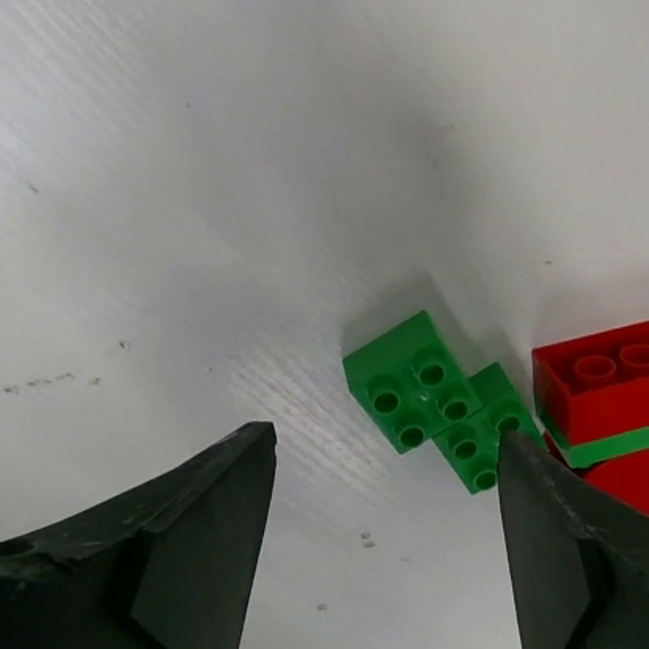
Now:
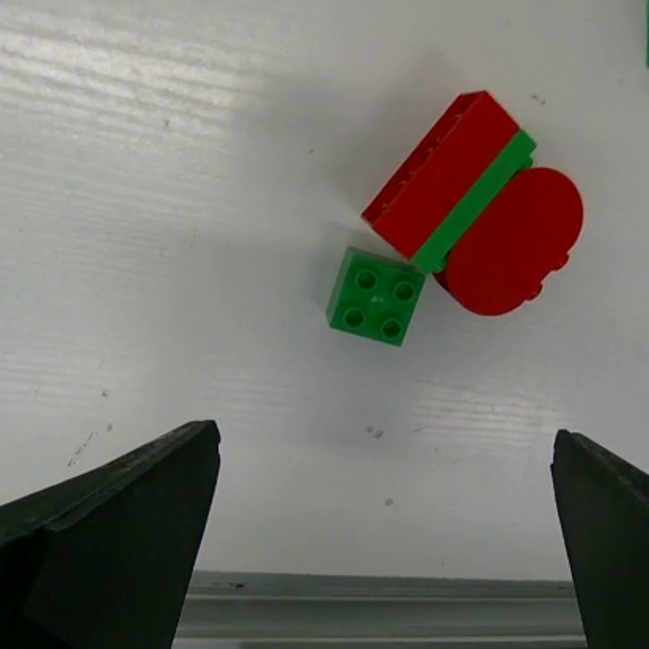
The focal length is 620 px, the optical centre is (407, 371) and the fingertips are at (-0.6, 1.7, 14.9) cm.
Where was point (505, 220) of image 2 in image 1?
out of view
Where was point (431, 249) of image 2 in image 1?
[595, 448]
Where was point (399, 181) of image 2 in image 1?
[603, 355]
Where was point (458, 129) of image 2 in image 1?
out of view
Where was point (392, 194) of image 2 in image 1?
[592, 366]
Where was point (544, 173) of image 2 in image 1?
out of view
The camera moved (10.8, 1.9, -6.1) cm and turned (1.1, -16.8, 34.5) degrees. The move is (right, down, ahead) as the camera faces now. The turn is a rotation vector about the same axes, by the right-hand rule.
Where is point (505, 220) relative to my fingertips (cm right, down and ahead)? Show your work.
In image 1: out of view, so can't triangulate
Depth ≈ 23.5 cm
Right of the camera = (x - centre x) × depth / focal length = (505 - 407) × 23.5 / 620 = 3.7 cm
Down from the camera = (y - centre y) × depth / focal length = (220 - 371) × 23.5 / 620 = -5.7 cm
Offset = (right, down, depth) - fingertips = (3.7, -5.7, 23.5) - (-0.6, 1.7, 14.9) = (4.3, -7.4, 8.6) cm
Would closing now pinch that exact spot? no
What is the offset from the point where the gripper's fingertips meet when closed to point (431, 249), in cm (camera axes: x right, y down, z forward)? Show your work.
In image 1: (595, 448)
Lens distortion: small
With the camera's turn undone = (595, 448) rotated by (-1.1, 16.8, -34.5) degrees = (826, 274)
Parallax in x = 826 - 431 = 395 px
Pixels from centre = 826 - 407 = 419 px
Depth = (focal length × move right - pixels from centre × move ahead) / parallax = (620 × 10.8 - 419 × (-6.1)) / 395 = (6696 - (-2555.9)) / 395 = 9251.9 / 395 = 23.4 cm
Right of the camera = (x - centre x) × depth / focal length = (431 - 407) × 23.4 / 620 = 0.9 cm
Down from the camera = (y - centre y) × depth / focal length = (249 - 371) × 23.4 / 620 = -4.6 cm
Offset = (right, down, depth) - fingertips = (0.9, -4.6, 23.4) - (-0.6, 1.7, 14.9) = (1.5, -6.3, 8.5) cm
Would closing now pinch that exact spot? no
